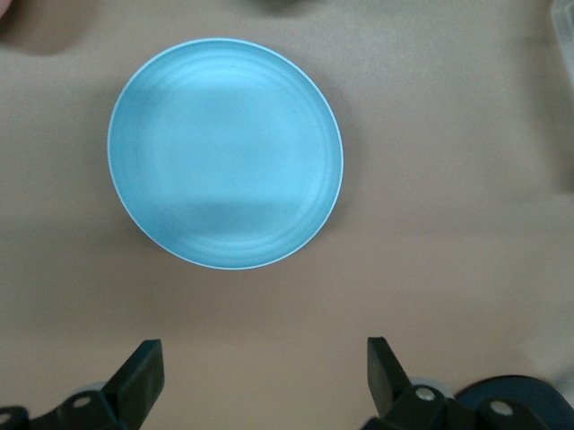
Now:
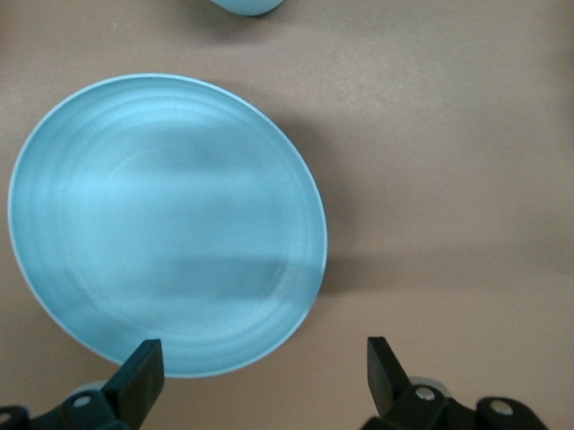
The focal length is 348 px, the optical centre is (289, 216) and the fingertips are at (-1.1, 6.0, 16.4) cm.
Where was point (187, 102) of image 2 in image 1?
[245, 61]
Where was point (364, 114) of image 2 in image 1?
[374, 76]
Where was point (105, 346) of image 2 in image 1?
[166, 244]
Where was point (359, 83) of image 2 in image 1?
[372, 53]
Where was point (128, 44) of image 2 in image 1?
[201, 13]
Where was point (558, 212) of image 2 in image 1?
[507, 157]
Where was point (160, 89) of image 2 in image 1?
[225, 50]
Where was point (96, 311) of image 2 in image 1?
[162, 220]
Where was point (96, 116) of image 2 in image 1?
[175, 68]
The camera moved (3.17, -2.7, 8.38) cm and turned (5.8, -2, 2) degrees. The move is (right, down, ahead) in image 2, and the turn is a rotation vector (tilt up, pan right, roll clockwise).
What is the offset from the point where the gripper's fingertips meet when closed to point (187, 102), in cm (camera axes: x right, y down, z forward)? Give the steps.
In image 1: (245, 61)
Lens distortion: small
Without the rotation = (245, 61) rotated by (-5.8, 2, -2) degrees = (254, 103)
Disparity in x = 254 − 187 = 67 px
Pixels from centre = 254 − 289 = -35 px
Depth = (focal length × move right − pixels from centre × move ahead) ÷ disparity = (348 × 3.17 − (-35) × 8.38) ÷ 67 = (1103.16 − (-293.3)) ÷ 67 = 1396.46 ÷ 67 = 20.8 cm
Right of the camera = (x − centre x) × depth ÷ focal length = (187 − 289) × 20.8 ÷ 348 = -6.1 cm
Down from the camera = (y − centre y) × depth ÷ focal length = (102 − 216) × 20.8 ÷ 348 = -6.8 cm
From the fingertips = (right, down, depth) − fingertips = (-6.1, -6.8, 20.8) − (-1.1, 6.0, 16.4) = (-5.0, -12.8, 4.4) cm
Between the fingers? no
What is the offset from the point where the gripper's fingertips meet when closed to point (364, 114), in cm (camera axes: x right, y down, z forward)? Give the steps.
In image 1: (374, 76)
Lens distortion: small
Without the rotation = (374, 76) rotated by (-5.8, 2, -2) degrees = (380, 111)
Disparity in x = 380 − 364 = 16 px
Pixels from centre = 380 − 289 = 91 px
Depth = (focal length × move right − pixels from centre × move ahead) ÷ disparity = (348 × 3.17 − 91 × 8.38) ÷ 16 = (1103.16 − 762.58) ÷ 16 = 340.58 ÷ 16 = 21.3 cm
Right of the camera = (x − centre x) × depth ÷ focal length = (364 − 289) × 21.3 ÷ 348 = 4.6 cm
Down from the camera = (y − centre y) × depth ÷ focal length = (114 − 216) × 21.3 ÷ 348 = -6.2 cm
From the fingertips = (right, down, depth) − fingertips = (4.6, -6.2, 21.3) − (-1.1, 6.0, 16.4) = (5.7, -12.2, 4.9) cm
Between the fingers? no
